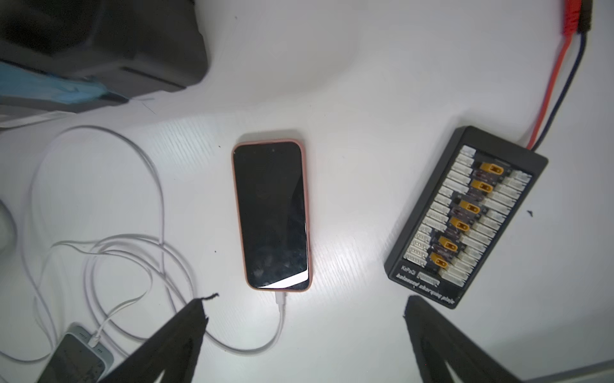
(1) If the end effector travels 6 centimetres straight along where it's pointed, does it stop short of the pink-cased phone @ 272,215?
Solution: Yes
(2) If we only count the gripper's forward direction, how far is the black connector board @ 465,219 from the fingertips?
Solution: 9.3 centimetres
(3) how far is the black connector board @ 465,219 off the gripper centerline, left or right?
Solution: Right 13.8 centimetres
